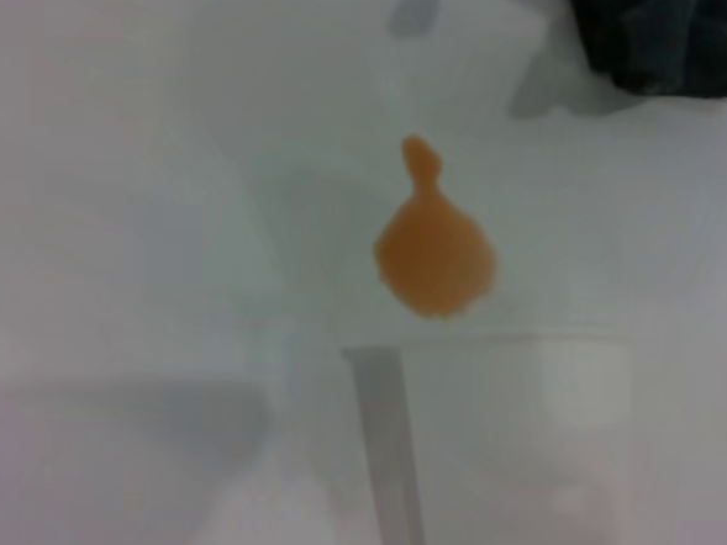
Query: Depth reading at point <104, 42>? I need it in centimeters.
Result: 27.8 cm
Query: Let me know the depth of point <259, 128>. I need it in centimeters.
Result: 27.8 cm
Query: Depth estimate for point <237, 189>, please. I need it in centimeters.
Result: 26.9 cm
